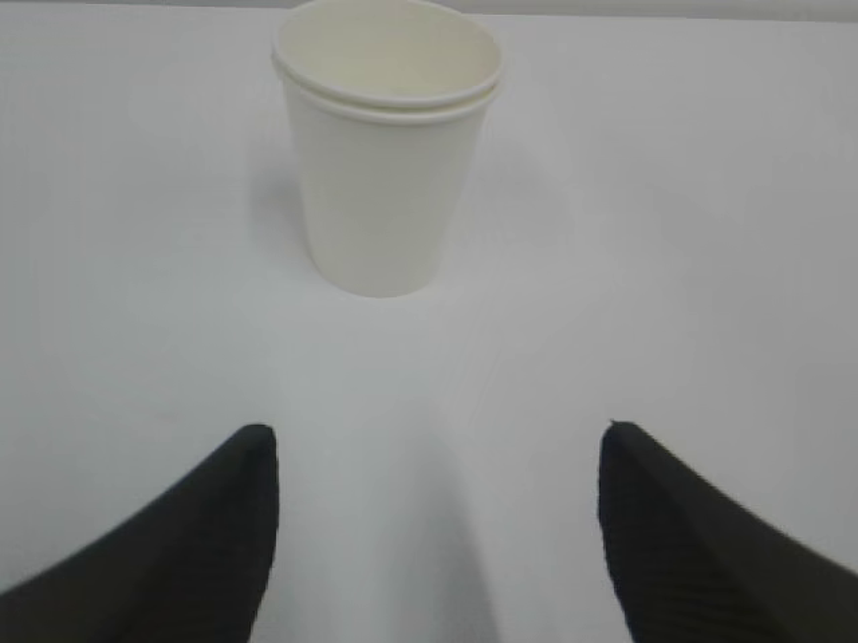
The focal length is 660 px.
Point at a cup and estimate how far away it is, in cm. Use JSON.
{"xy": [386, 148], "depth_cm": 19.6}
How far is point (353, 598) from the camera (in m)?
0.17
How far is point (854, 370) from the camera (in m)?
0.25
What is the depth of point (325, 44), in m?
0.22
